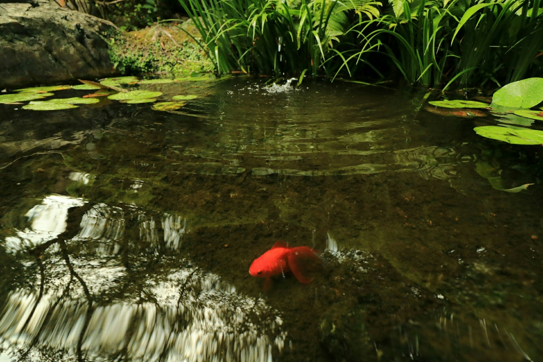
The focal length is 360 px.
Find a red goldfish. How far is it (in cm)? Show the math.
Pixel: (281, 262)
Edge pixels: (248, 271), (318, 252)
Span in pixels = sqrt((318 - 248)**2 + (271 - 252)**2) = 73 px
True span ~ 13.6 cm
Depth = focal length * true span / span in pixels = 360 * 13.6 / 73 = 67.1 cm
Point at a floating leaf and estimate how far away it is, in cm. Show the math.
Pixel: (459, 103)
Edge pixels: (428, 102), (490, 104)
Span in pixels = sqrt((490 - 428)**2 + (104 - 102)**2) = 62 px
True span ~ 24.7 cm
Depth = focal length * true span / span in pixels = 360 * 24.7 / 62 = 143.4 cm
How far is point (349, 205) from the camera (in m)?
0.842
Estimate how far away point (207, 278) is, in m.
0.684
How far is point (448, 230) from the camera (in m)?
0.753
